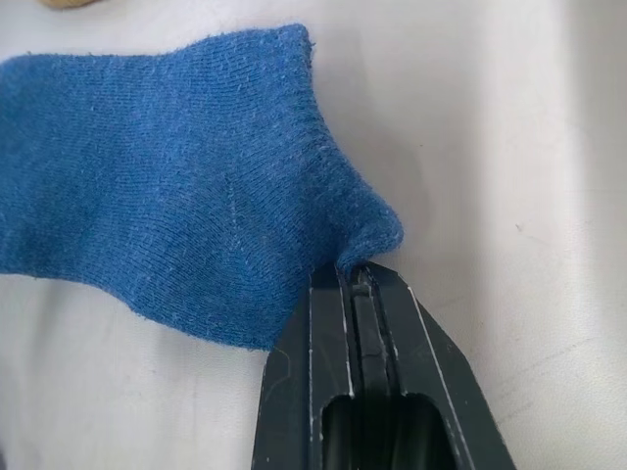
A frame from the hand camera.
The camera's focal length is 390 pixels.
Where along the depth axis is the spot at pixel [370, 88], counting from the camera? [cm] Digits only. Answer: 11.3
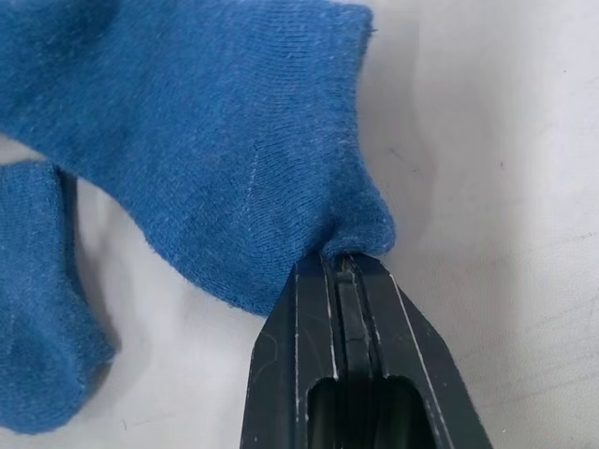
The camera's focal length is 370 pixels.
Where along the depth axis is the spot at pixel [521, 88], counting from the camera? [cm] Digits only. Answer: 9.6
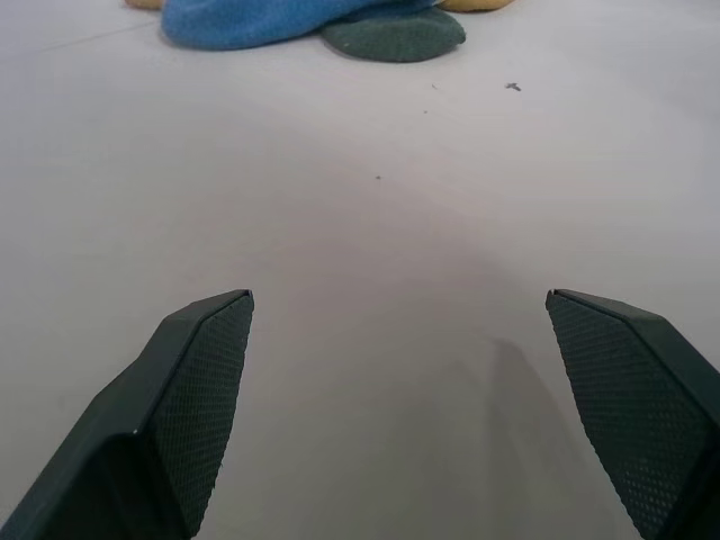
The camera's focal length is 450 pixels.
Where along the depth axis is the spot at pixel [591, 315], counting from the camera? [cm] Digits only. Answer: 8.5
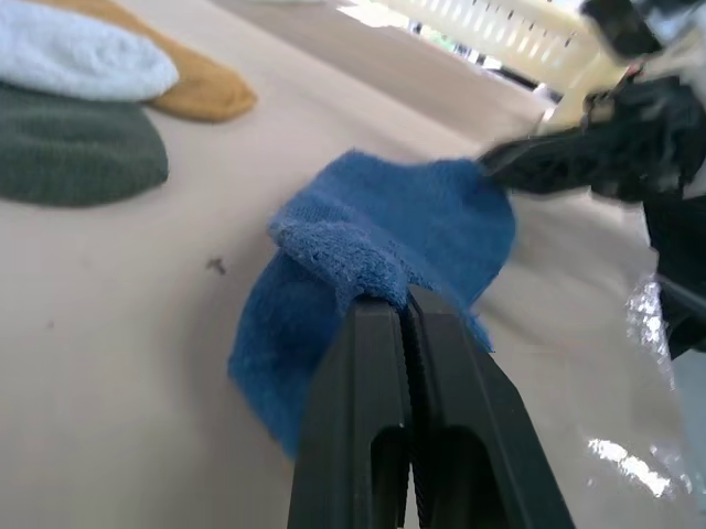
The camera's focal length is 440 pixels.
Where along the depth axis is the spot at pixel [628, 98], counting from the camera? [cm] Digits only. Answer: 18.3
